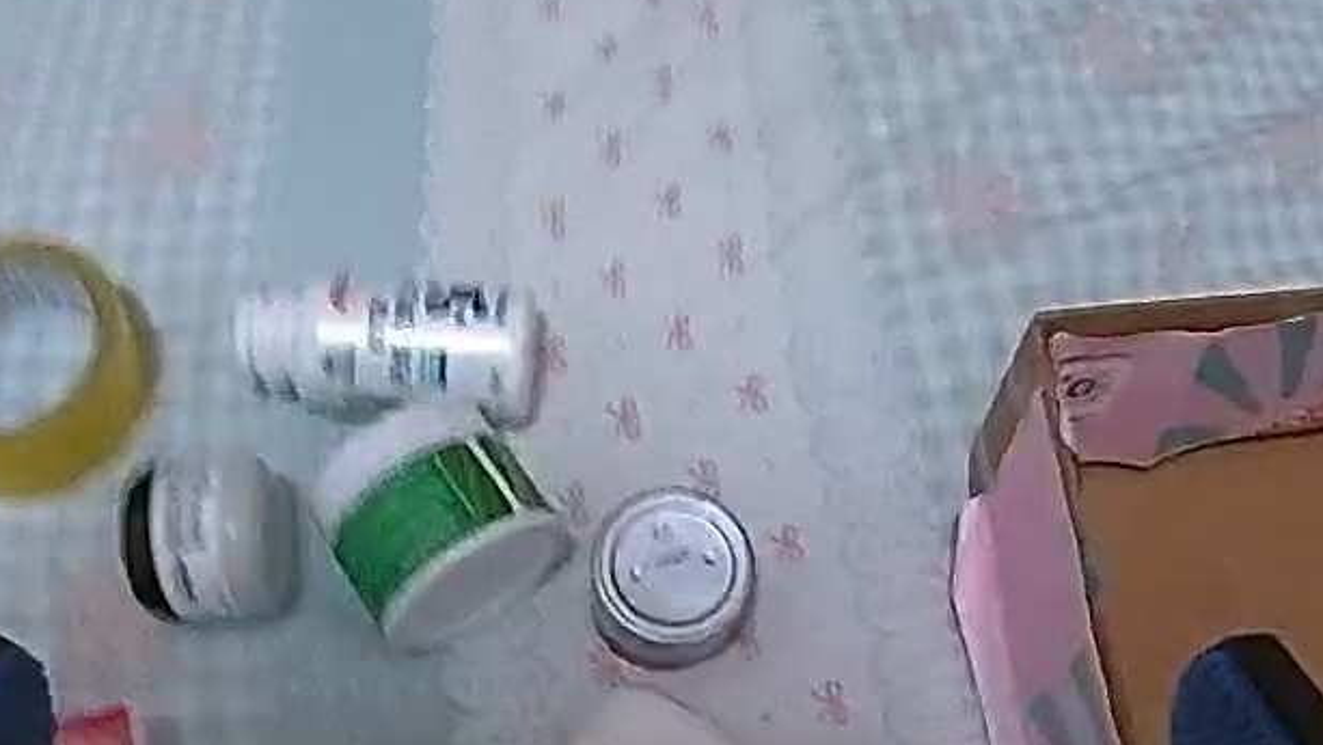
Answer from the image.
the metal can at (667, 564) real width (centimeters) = 5.2
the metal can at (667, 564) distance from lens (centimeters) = 41.6
